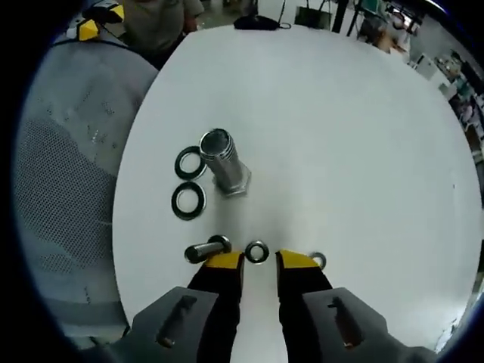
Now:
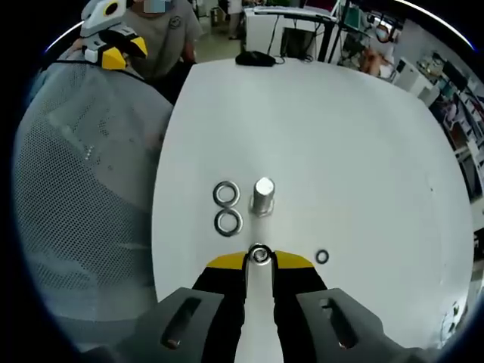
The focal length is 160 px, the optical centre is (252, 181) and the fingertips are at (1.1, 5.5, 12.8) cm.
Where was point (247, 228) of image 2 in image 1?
[211, 210]
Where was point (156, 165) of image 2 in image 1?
[129, 131]
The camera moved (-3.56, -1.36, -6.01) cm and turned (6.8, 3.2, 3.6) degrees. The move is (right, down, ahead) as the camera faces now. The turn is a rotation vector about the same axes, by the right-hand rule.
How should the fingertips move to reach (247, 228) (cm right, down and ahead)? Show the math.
In image 1: (211, 210)
Lens distortion: small
With the camera's turn undone = (211, 210) rotated by (-6.8, -3.2, -3.6) degrees = (203, 234)
Shift in x = 203 - 247 = -44 px
Pixels from centre = 203 - 252 = -49 px
Depth = (focal length · move right - pixels from centre · move ahead) / shift = (160 · (-3.56) - (-49) · (-6.01)) / (-44) = (-569.6 - 294.49) / (-44) = -864.09 / (-44) = 19.6 cm
Right of the camera ≈ -0.7 cm
Down from the camera ≈ 6.0 cm
Offset = (right, down, depth) - fingertips = (-0.7, 6.0, 19.6) - (1.1, 5.5, 12.8) = (-1.8, 0.5, 6.8) cm
Between the fingers? no
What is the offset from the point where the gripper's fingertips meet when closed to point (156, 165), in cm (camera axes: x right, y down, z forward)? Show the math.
In image 1: (129, 131)
Lens distortion: too large to triangulate
Depth ≈ 26.2 cm
Right of the camera ≈ -18.3 cm
Down from the camera ≈ -3.0 cm
Offset = (right, down, depth) - fingertips = (-18.3, -3.0, 26.2) - (1.1, 5.5, 12.8) = (-19.4, -8.5, 13.4) cm
Between the fingers? no
